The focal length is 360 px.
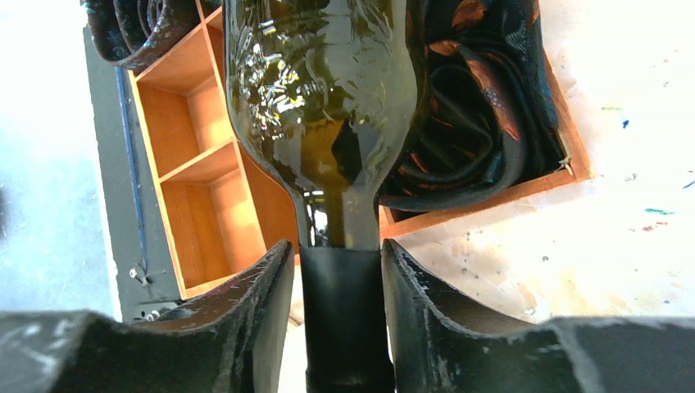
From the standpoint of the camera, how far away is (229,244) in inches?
11.44

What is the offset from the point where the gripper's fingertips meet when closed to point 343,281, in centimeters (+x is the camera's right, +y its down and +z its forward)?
(0.3, 0.6, -3.4)

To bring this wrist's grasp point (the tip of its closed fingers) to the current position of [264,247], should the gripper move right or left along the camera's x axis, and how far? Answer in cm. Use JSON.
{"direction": "left", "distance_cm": 4.7}

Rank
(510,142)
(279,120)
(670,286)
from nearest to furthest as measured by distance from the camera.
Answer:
(279,120) → (510,142) → (670,286)

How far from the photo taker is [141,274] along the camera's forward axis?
1.134 feet

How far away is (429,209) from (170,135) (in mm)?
231

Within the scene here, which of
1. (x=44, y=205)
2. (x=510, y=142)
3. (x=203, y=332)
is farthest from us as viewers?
(x=44, y=205)

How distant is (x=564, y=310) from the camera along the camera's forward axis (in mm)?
184

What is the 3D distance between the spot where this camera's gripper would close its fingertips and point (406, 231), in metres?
0.042

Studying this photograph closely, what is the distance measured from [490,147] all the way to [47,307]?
1.801ft

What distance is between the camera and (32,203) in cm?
45.3

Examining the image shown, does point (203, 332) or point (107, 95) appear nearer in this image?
point (203, 332)

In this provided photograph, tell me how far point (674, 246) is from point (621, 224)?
22mm

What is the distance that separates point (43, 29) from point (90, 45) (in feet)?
0.350

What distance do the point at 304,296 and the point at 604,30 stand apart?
19.0 centimetres

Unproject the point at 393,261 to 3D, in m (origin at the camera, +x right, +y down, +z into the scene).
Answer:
(0.015, 0.021, 0.118)

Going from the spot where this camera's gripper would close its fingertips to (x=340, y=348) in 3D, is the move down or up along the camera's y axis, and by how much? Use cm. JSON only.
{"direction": "down", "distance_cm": 2.8}

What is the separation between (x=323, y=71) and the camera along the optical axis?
0.099 m

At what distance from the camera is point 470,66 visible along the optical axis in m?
0.140

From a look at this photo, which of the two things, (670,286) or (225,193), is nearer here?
(670,286)

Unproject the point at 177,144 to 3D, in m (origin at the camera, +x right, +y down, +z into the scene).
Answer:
(-0.139, -0.044, 0.288)

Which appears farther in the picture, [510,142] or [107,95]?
[107,95]

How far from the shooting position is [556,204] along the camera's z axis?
184 millimetres

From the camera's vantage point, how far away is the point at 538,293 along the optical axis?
0.189 meters

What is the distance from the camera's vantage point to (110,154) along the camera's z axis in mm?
367

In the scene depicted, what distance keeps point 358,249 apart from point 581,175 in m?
0.095

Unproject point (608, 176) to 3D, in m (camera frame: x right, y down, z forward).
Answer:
(0.129, -0.011, 0.173)
